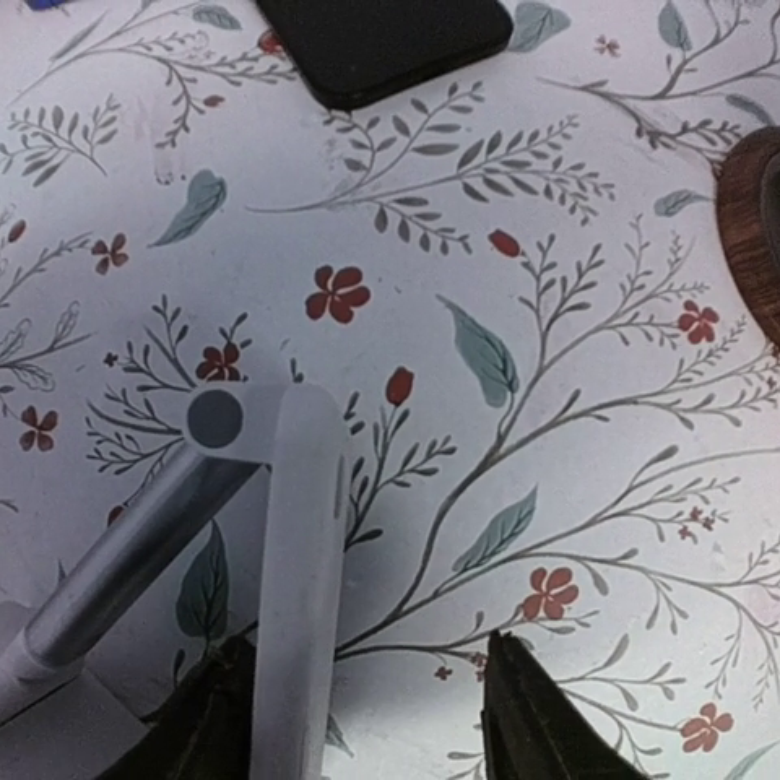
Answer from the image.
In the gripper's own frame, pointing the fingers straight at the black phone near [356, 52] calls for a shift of 0.5 centimetres to the left and 11.4 centimetres up.
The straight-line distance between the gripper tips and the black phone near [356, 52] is 16.1 centimetres.
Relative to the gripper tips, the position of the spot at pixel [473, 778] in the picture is lower.
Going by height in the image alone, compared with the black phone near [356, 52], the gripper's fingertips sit lower.
